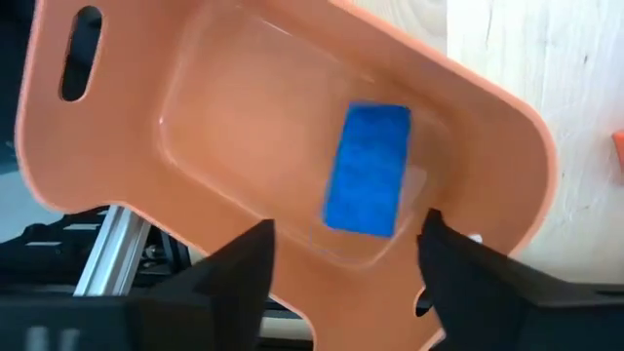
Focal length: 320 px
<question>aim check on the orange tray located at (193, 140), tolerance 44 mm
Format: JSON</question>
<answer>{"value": false}</answer>
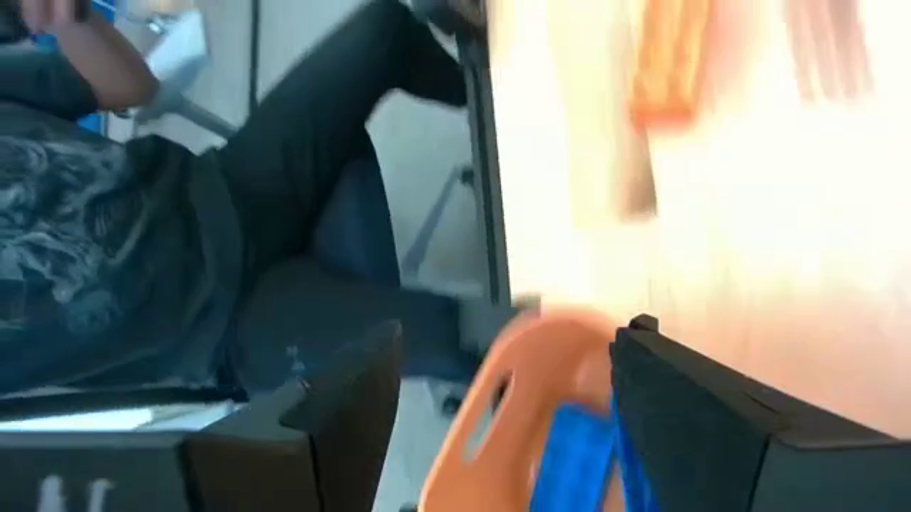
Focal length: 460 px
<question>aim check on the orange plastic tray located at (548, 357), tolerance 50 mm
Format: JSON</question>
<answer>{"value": false}</answer>
